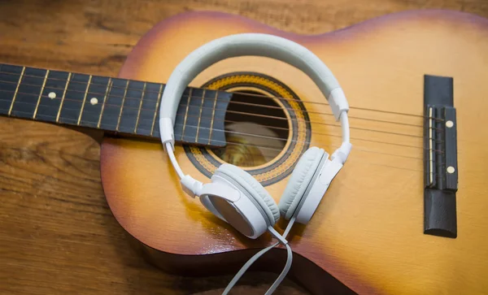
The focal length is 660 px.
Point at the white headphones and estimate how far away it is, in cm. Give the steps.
Pixel: (237, 181)
Edge pixels: (236, 35), (281, 238)
Size in pixels = sqrt((281 - 236)^2 + (238 - 35)^2) = 208 px
Physical size: about 19.1 cm
Depth = focal length * physical size / size in pixels = 660 * 19.1 / 208 = 60.6 cm
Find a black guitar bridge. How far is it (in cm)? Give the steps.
Pixel: (440, 158)
Edge pixels: (438, 76), (442, 236)
Size in pixels = sqrt((442 - 438)^2 + (236 - 76)^2) = 160 px
Physical size: about 16.1 cm
Depth = focal length * physical size / size in pixels = 660 * 16.1 / 160 = 66.4 cm
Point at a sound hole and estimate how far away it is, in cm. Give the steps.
Pixel: (253, 130)
Edge pixels: (241, 166), (264, 97)
Size in pixels = sqrt((264 - 241)^2 + (166 - 97)^2) = 73 px
Physical size: about 8.2 cm
Depth = focal length * physical size / size in pixels = 660 * 8.2 / 73 = 74.1 cm
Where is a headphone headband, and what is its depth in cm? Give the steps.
Pixel: (247, 49)
Edge pixels: (167, 80), (335, 79)
Size in pixels = sqrt((335 - 167)^2 + (80 - 79)^2) = 168 px
Physical size: about 16.6 cm
Depth = focal length * physical size / size in pixels = 660 * 16.6 / 168 = 65.2 cm
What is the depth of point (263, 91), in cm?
71.6
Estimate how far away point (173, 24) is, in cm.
74.2
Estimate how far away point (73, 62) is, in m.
0.793
